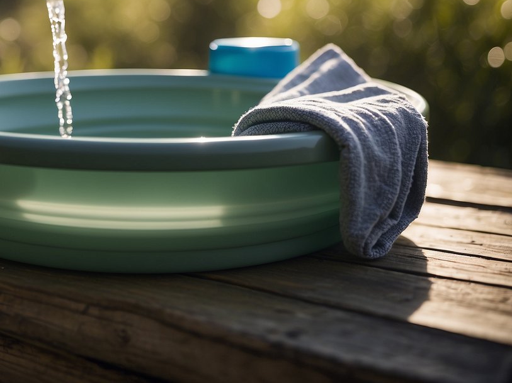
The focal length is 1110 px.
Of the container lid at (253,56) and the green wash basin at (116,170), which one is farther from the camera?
container lid
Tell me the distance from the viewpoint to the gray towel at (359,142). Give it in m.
0.714
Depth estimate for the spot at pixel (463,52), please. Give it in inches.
51.6
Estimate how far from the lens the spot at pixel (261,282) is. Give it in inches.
28.8
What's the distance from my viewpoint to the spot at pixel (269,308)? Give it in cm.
69.4
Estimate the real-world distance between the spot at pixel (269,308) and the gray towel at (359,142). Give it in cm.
12.1
